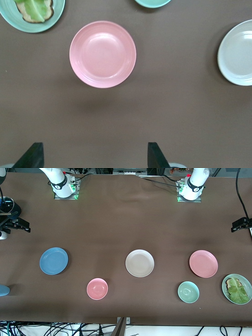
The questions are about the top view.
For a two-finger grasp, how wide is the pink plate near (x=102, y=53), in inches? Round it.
8 inches.
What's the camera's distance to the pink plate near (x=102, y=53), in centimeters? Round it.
55 centimeters.
